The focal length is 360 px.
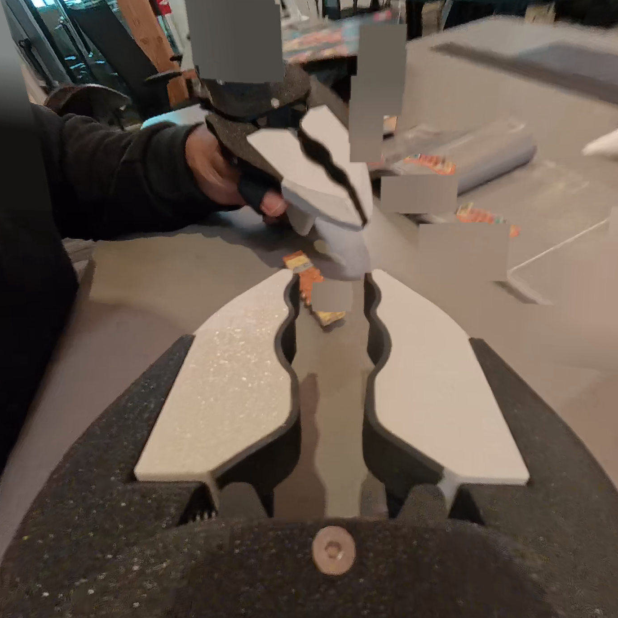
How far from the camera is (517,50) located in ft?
1.787

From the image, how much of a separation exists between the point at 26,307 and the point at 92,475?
0.260 meters

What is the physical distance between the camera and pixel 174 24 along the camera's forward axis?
4171 millimetres

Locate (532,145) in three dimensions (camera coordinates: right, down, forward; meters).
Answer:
(0.194, -0.141, 0.295)

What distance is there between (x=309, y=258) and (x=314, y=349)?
0.094 m

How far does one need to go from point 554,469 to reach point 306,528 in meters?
0.045

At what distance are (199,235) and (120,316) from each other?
110 millimetres

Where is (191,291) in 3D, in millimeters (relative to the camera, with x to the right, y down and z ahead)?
(-94, -15, 301)

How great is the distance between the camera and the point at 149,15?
237.2 cm

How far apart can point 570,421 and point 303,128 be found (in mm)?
224

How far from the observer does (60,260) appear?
0.318m

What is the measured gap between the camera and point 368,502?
0.531 feet

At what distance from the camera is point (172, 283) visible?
31.5 cm

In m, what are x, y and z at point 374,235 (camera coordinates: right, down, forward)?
(0.056, -0.062, 0.297)

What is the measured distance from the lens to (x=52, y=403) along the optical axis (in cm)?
25.0

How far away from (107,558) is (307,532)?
29 mm

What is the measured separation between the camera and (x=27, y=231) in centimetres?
28.0

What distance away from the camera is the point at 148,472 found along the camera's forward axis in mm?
65
